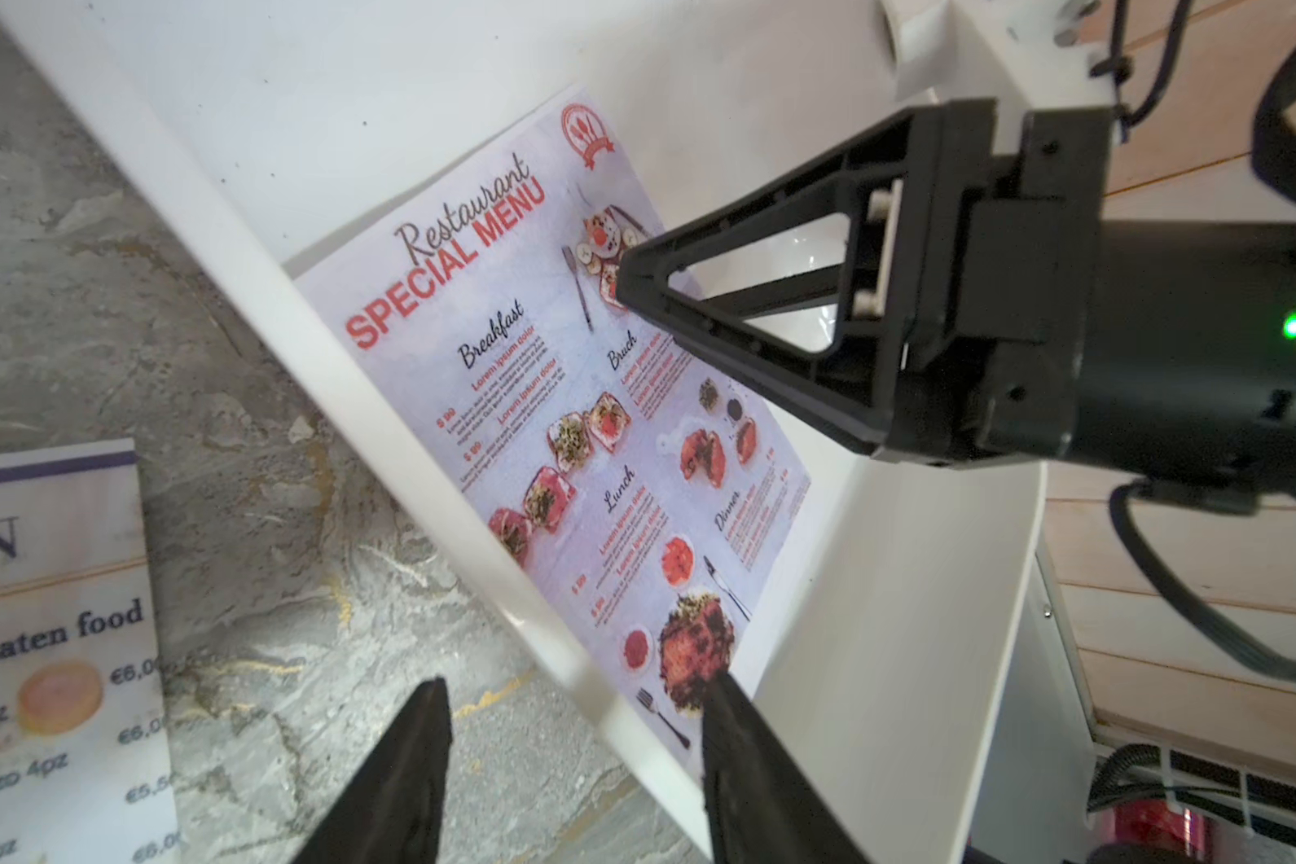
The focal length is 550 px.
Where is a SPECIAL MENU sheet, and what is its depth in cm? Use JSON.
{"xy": [629, 471], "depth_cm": 20.0}
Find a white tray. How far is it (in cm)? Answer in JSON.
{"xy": [287, 44], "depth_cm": 14.3}
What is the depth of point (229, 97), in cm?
13.5
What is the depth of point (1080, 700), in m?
0.46
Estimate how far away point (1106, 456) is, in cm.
11.9
